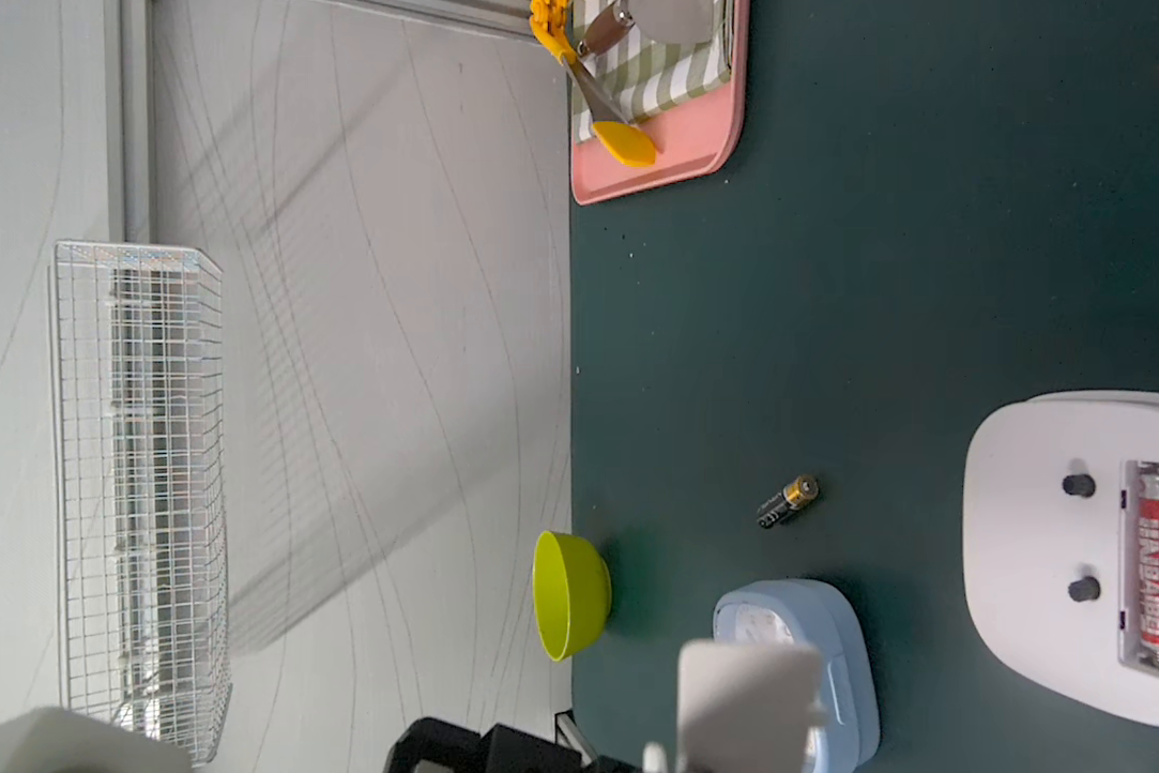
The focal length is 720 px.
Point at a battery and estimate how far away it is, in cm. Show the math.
Location: (1155, 550)
Opposite edges: (1158, 463), (1158, 670)
Apparent span = 670 - 463 = 207 px
Physical span ~ 5.5 cm
Depth = focal length * physical span / apparent span = 720 * 5.5 / 207 = 19.1 cm
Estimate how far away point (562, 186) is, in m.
0.763
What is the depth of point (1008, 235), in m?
0.288
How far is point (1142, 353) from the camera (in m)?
0.242
